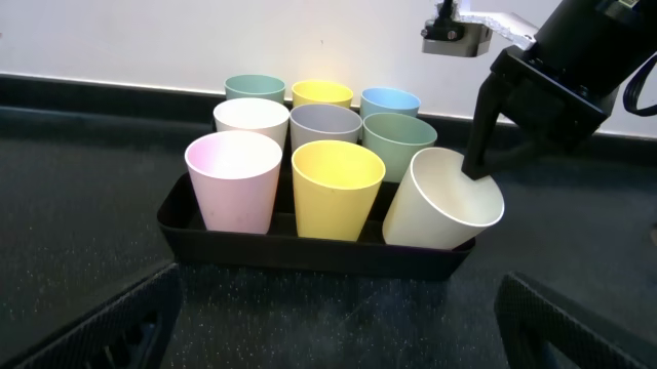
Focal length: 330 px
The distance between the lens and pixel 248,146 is 11.8 inches.
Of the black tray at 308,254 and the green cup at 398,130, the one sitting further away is the green cup.
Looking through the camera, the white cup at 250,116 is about 14.1 inches away.
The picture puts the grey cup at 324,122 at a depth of 14.7 inches.
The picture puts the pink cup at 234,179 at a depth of 9.4 inches.
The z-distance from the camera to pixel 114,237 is 11.7 inches.
